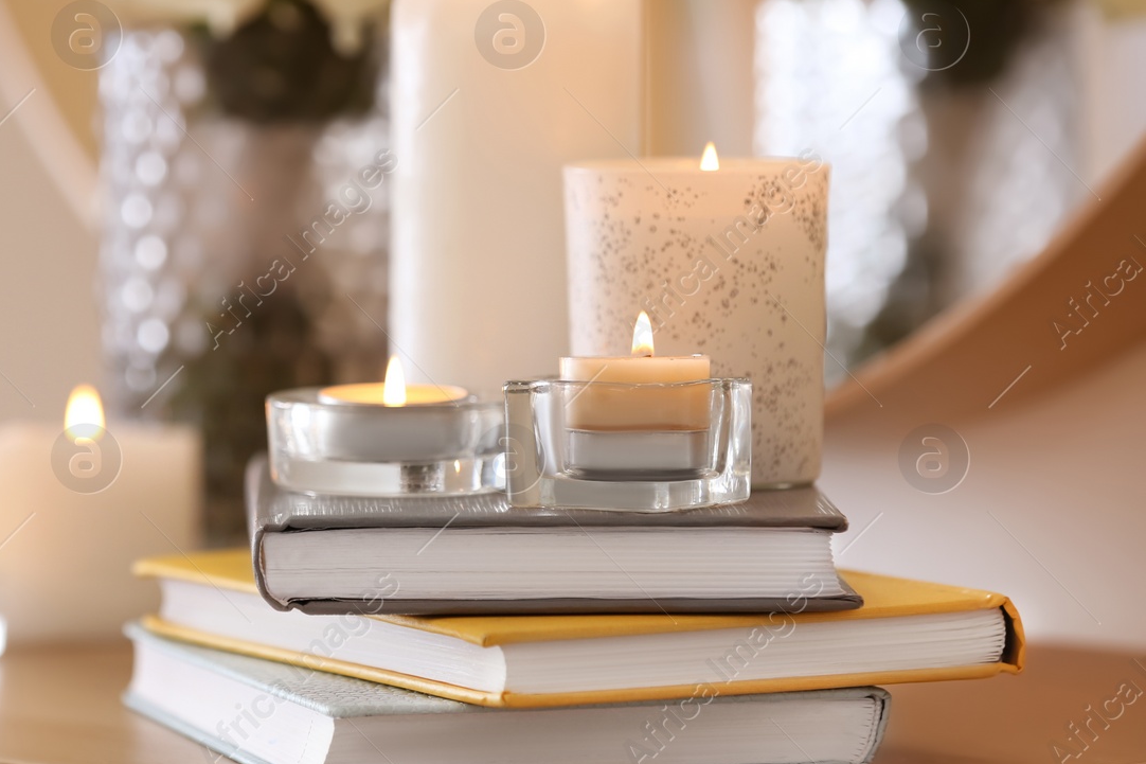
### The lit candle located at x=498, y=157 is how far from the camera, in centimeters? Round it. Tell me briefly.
75 centimetres, roughly.

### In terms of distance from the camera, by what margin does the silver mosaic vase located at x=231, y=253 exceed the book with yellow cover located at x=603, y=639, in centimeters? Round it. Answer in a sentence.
The gap is 34 centimetres.

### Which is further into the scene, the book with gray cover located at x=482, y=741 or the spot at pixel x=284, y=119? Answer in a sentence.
I'd go with the spot at pixel x=284, y=119.

